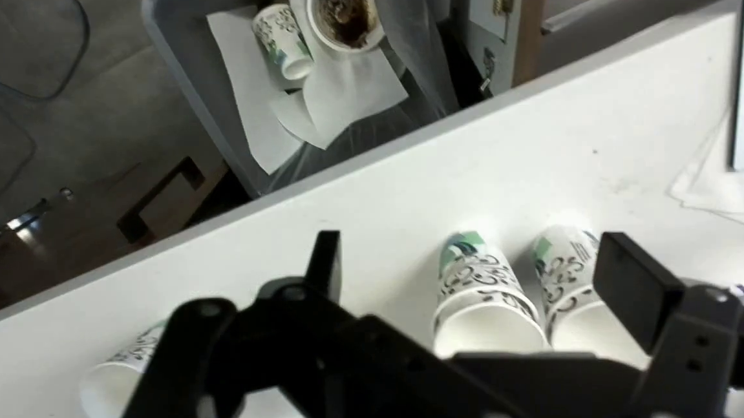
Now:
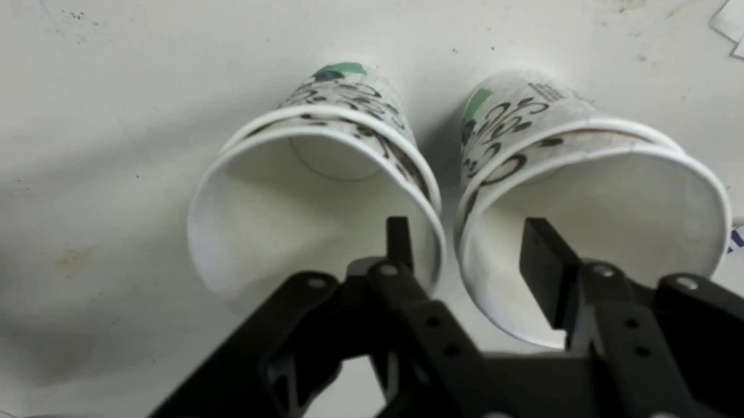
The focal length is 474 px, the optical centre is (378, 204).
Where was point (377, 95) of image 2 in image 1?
[497, 262]
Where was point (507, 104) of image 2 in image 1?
[561, 259]
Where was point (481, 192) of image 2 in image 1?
[558, 315]
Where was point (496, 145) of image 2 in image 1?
[561, 288]
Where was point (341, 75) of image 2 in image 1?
[474, 248]
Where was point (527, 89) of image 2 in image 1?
[571, 248]
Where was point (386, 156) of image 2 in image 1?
[517, 306]
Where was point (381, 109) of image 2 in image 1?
[504, 274]
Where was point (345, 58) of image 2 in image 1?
[464, 225]
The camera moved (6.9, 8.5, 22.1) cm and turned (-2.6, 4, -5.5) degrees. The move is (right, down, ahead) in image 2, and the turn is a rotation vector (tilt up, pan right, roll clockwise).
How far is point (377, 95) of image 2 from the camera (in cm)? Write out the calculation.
In image 1: (497, 262)
Lens distortion: small
Without the rotation = (497, 262) rotated by (2.6, -4, 5.5) degrees = (457, 249)
Parallax in y = 249 - 95 = 154 px
Pixels from centre = 249 - 204 = 45 px
Depth = (focal length × move down - pixels from centre × move ahead) / parallax = (474 × 8.5 - 45 × 22.1) / 154 = (4029 - 994.5) / 154 = 3034.5 / 154 = 19.7 cm
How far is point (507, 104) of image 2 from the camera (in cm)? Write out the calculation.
In image 1: (561, 259)
Lens distortion: small
Without the rotation = (561, 259) rotated by (2.6, -4, 5.5) degrees = (518, 251)
Parallax in y = 251 - 104 = 147 px
Pixels from centre = 251 - 204 = 47 px
Depth = (focal length × move down - pixels from centre × move ahead) / parallax = (474 × 8.5 - 47 × 22.1) / 147 = (4029 - 1038.7) / 147 = 2990.3 / 147 = 20.3 cm
